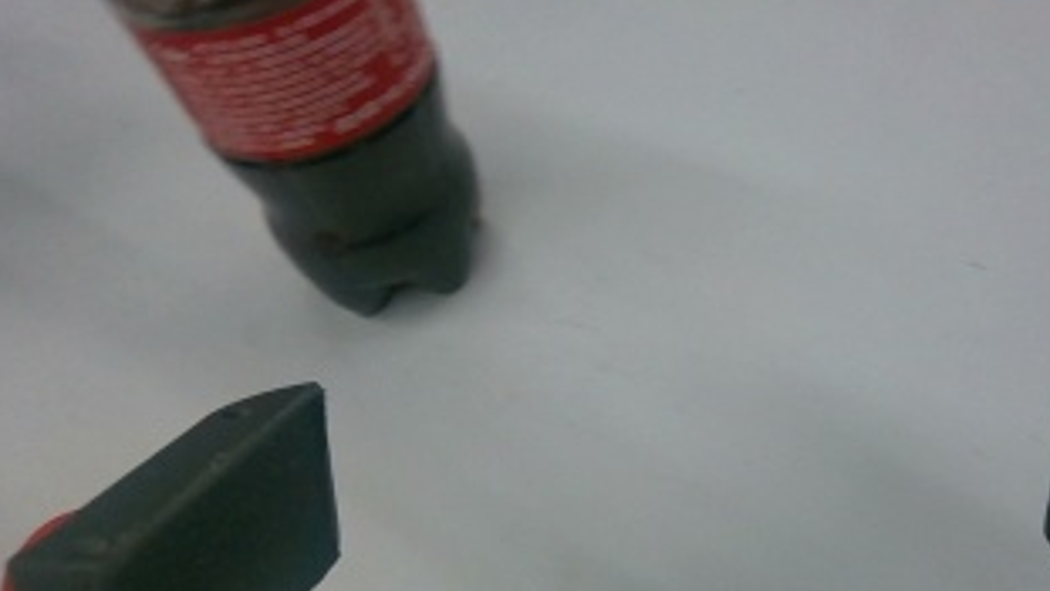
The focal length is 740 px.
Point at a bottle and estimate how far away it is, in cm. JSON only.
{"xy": [285, 45], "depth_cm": 15.0}
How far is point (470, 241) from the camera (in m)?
0.23
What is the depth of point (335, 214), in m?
0.19
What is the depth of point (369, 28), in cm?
15.7
